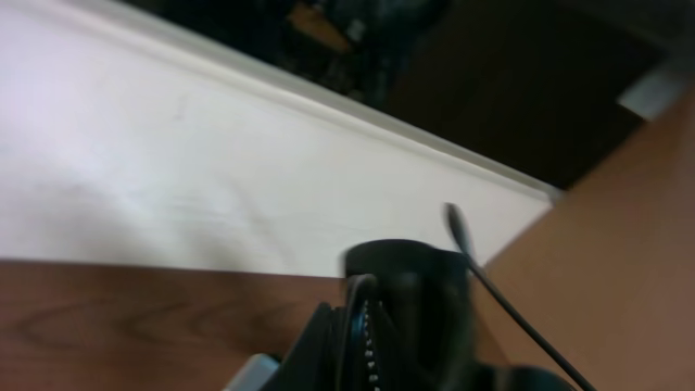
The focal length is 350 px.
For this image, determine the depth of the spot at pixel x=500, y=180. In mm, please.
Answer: Looks like 767 millimeters.
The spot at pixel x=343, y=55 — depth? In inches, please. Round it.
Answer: About 93 inches from the camera.
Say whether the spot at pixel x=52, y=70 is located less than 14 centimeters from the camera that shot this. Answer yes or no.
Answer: No
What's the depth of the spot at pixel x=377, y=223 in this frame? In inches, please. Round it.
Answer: The camera is 28 inches from the spot at pixel x=377, y=223.
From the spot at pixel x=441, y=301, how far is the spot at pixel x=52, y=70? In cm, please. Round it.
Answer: It comes to 43 centimeters.
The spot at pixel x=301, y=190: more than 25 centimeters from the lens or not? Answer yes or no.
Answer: Yes
